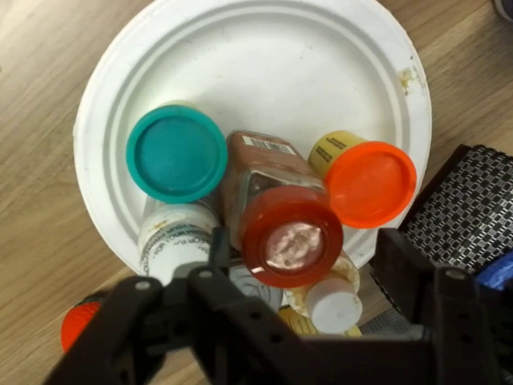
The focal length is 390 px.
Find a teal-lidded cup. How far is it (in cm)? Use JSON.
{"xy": [177, 154], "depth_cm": 20.0}
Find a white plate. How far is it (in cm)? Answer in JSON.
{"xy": [263, 69], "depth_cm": 23.5}
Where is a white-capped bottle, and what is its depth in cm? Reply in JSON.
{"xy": [333, 307], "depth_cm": 19.2}
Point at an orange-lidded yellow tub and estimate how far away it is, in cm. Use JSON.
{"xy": [370, 184], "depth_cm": 21.6}
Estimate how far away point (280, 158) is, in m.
0.206
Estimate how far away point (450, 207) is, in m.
0.251
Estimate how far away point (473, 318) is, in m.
0.094
